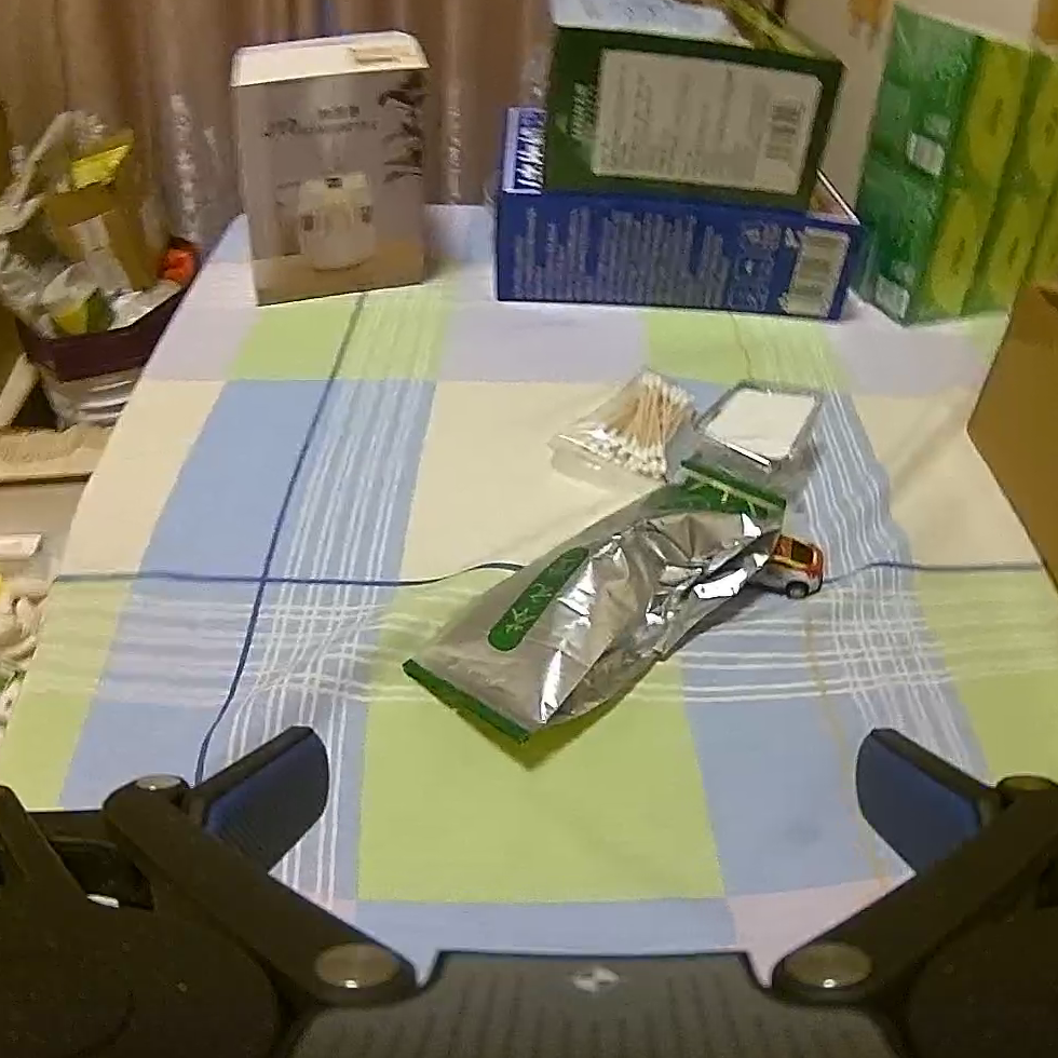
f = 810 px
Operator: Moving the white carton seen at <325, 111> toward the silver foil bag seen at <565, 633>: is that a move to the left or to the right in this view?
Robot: right
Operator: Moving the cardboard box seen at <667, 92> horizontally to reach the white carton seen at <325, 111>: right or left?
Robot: left
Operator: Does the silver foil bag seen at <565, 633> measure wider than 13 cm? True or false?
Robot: false
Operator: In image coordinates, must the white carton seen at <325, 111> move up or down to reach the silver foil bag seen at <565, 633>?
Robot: down
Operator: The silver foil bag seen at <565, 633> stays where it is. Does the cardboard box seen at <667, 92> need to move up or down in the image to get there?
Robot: down
